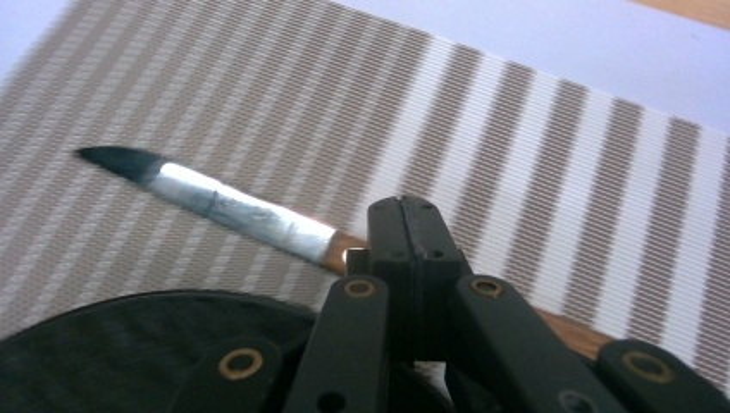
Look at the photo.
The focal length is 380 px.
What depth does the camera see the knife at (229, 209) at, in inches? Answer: 5.4 inches.
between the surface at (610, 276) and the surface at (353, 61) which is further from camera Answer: The surface at (353, 61).
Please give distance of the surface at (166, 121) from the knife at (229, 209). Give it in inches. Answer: 1.8 inches.
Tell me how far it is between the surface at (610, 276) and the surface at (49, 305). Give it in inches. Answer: 7.8 inches.
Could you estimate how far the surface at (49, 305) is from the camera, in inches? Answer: 5.1 inches.
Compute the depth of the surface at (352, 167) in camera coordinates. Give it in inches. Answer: 5.6 inches.
